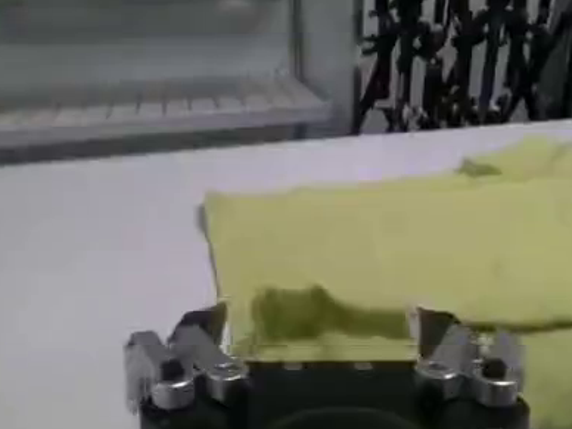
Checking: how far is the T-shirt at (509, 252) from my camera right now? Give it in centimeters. 35.3 centimeters.
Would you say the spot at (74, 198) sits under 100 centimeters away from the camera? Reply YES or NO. YES
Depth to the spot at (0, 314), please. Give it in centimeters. Approximately 30.2 centimeters.
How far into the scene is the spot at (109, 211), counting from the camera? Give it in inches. Maybe 17.1 inches.
